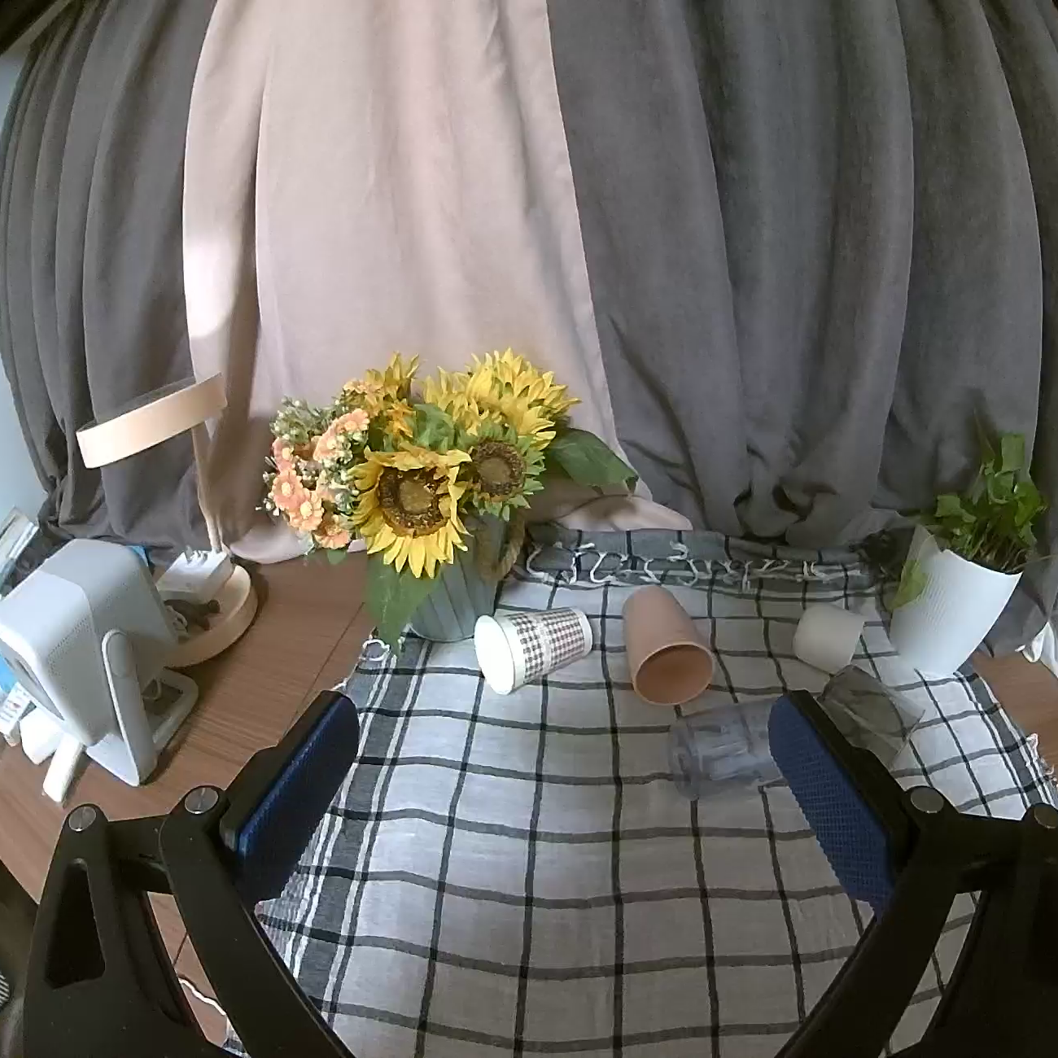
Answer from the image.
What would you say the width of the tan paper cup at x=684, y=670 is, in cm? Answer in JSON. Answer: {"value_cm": 6.7}
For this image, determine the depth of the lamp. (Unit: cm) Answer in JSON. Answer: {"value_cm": 35.2}
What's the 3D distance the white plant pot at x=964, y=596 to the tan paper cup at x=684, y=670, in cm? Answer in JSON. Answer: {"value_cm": 30.5}
